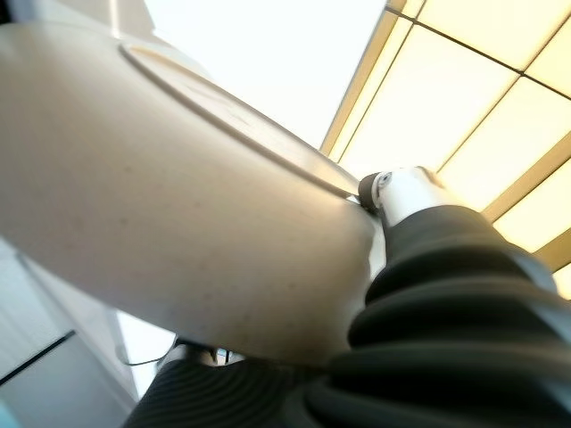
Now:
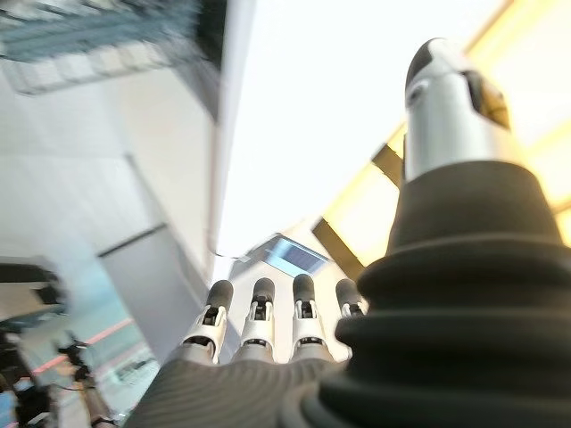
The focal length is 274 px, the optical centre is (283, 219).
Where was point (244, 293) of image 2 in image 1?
hidden
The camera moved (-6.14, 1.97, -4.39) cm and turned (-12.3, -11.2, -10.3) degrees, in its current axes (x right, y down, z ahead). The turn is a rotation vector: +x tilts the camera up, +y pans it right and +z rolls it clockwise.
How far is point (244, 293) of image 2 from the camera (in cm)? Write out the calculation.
Same point in image 1: hidden, so can't triangulate
Depth ≈ 107.6 cm
